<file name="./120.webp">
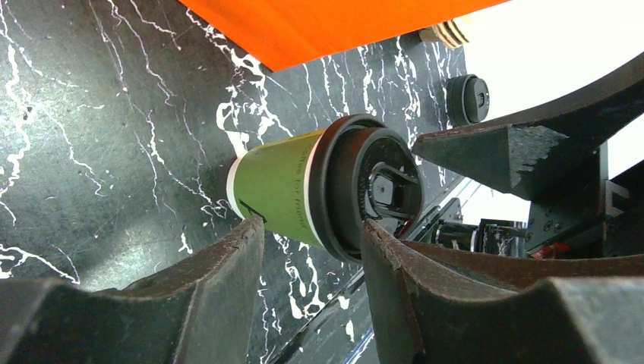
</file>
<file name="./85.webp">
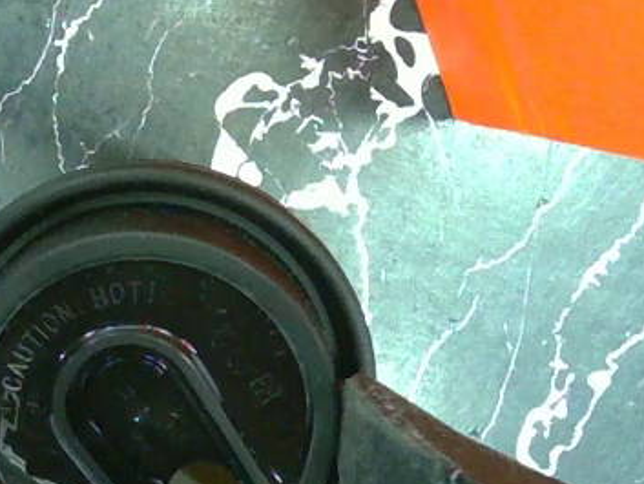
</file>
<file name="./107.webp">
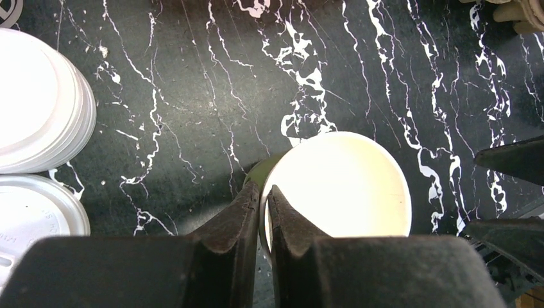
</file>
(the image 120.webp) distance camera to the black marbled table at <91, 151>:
185 millimetres
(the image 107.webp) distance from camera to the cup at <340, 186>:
169 millimetres
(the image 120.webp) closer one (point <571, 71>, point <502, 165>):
point <502, 165>
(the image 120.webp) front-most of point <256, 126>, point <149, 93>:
point <149, 93>
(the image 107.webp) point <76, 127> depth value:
186 millimetres
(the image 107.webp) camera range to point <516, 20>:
359 millimetres
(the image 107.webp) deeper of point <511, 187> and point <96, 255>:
point <511, 187>
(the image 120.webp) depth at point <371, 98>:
386 millimetres
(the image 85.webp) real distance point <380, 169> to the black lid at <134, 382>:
142 millimetres
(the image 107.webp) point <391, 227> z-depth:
158 millimetres
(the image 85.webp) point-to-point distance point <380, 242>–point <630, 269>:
80 millimetres
